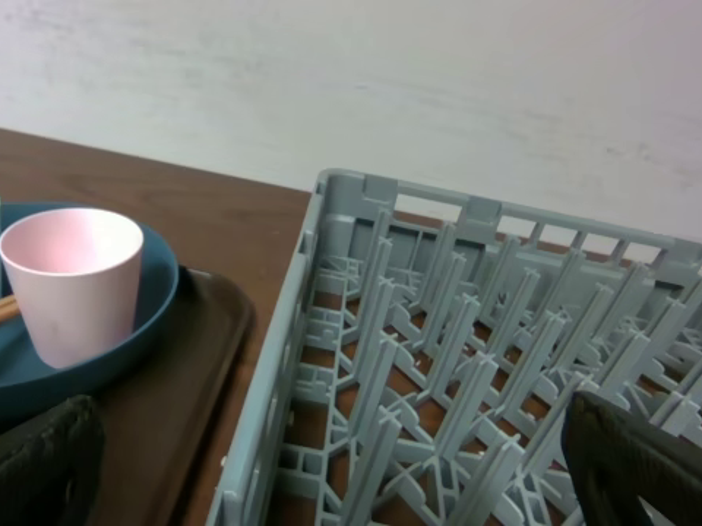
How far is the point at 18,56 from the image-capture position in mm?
538

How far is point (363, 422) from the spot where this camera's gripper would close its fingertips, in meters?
0.187

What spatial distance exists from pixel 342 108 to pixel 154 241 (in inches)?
11.91

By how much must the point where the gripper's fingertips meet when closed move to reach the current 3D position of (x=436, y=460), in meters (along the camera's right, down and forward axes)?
(0.054, 0.078, 0.177)

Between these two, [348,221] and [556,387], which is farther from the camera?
[348,221]

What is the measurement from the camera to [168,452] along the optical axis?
0.256m

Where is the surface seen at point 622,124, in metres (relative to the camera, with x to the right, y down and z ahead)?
(0.306, -0.156, 0.552)

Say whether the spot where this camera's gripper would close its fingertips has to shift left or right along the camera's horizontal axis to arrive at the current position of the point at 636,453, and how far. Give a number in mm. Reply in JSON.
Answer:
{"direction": "right", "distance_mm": 51}

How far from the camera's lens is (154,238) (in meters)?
0.342

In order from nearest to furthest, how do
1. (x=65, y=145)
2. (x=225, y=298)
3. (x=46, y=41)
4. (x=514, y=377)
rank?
(x=514, y=377), (x=225, y=298), (x=46, y=41), (x=65, y=145)

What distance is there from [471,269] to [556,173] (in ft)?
0.787

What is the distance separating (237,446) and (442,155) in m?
0.482

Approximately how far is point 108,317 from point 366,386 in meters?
0.151

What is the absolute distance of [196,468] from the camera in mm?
253

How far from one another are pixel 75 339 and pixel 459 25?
1.549 feet

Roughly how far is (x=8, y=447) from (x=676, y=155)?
0.673 m

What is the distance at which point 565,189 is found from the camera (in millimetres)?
592

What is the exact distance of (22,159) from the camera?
0.526 m

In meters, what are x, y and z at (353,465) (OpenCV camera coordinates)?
(0.001, 0.112, 0.263)

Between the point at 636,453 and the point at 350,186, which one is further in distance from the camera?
the point at 350,186

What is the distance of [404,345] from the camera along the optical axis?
367mm

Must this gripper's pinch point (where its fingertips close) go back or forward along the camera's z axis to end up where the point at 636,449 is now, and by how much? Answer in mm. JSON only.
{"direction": "back", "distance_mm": 18}

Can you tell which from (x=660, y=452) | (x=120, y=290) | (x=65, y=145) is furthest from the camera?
(x=65, y=145)

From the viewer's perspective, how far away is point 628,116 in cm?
54.6

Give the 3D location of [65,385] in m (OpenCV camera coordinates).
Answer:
(-0.150, 0.064, 0.239)

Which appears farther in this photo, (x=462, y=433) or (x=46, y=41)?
(x=46, y=41)

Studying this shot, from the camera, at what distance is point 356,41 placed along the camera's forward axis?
0.519m
